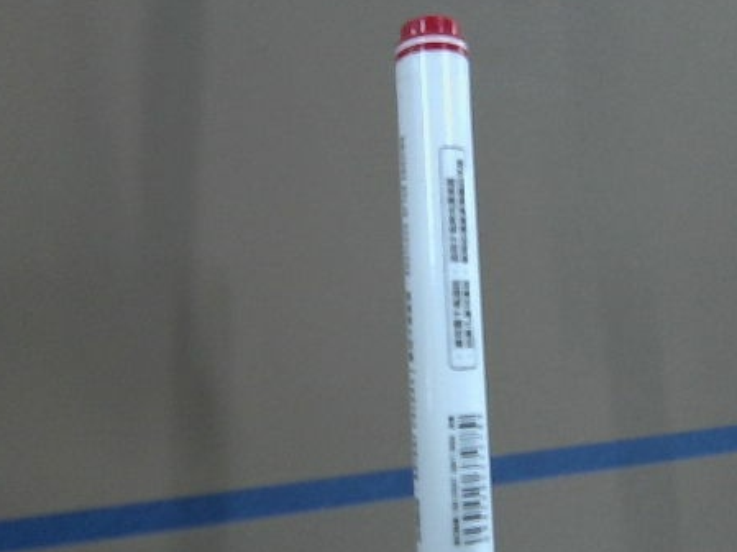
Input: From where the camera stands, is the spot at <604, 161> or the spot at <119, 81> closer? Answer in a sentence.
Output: Measured from the camera, the closer of the spot at <604, 161> and the spot at <119, 81> is the spot at <119, 81>.
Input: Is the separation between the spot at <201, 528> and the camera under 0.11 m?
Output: no
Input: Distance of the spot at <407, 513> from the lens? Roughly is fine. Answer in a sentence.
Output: Relative to the camera, the spot at <407, 513> sits at a depth of 0.27 m.
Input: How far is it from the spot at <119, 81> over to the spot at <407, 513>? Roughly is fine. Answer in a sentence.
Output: The segment joining the spot at <119, 81> and the spot at <407, 513> has a length of 0.18 m.
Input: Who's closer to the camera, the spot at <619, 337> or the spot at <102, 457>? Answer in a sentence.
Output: In this photo, of the spot at <619, 337> and the spot at <102, 457>, the one closer to the camera is the spot at <102, 457>.
